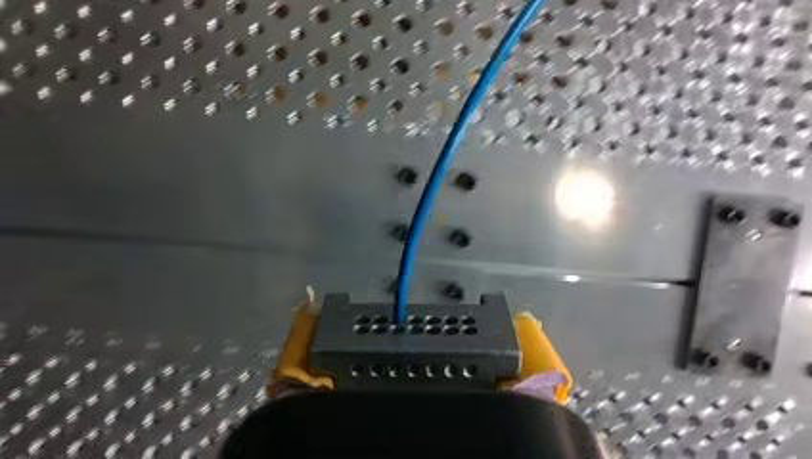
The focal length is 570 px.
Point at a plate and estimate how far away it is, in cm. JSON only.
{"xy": [742, 278], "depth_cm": 30.9}
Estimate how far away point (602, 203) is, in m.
0.30
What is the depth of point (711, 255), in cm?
30.7
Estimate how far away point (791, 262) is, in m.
0.31
